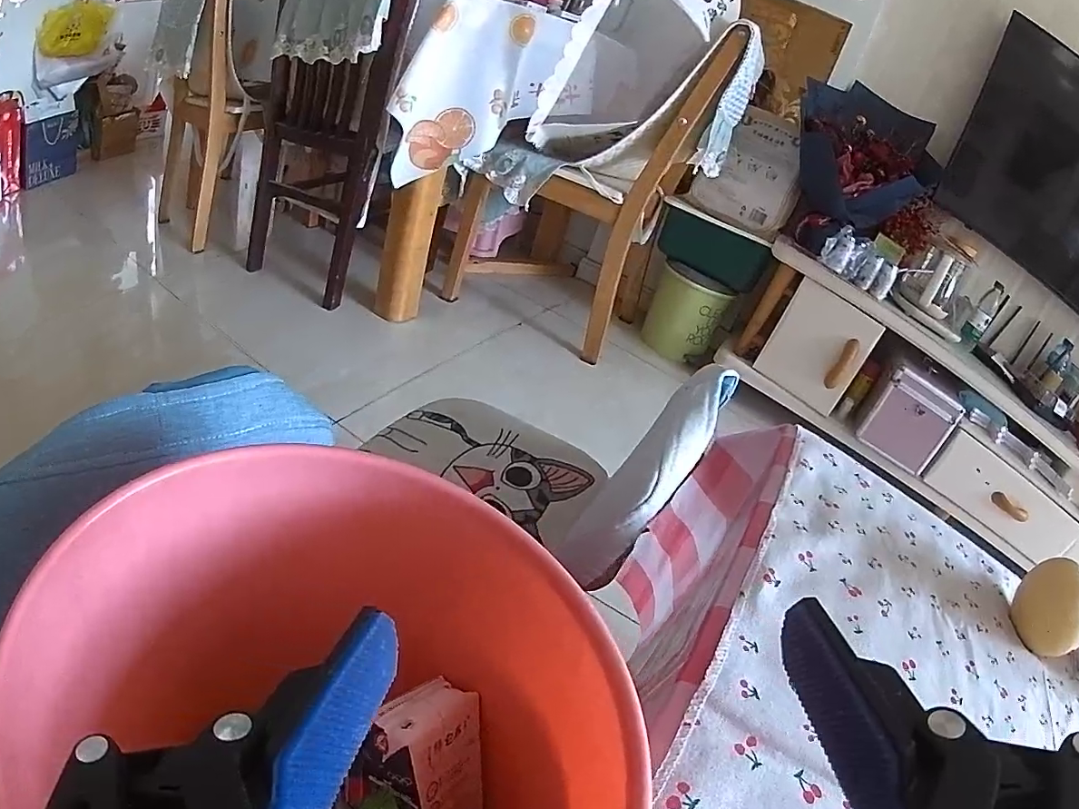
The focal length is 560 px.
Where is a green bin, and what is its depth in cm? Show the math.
Position in the image: (689, 304)
Edges: (652, 299), (714, 331)
Apparent size = sqrt((714 - 652)**2 + (331 - 299)**2) = 70 px
True size ~ 19.2 cm
Depth = focal length * true size / apparent size = 560 * 19.2 / 70 = 153.6 cm
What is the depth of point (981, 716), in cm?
26.6
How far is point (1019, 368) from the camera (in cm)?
127.0
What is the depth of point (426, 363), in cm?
115.4
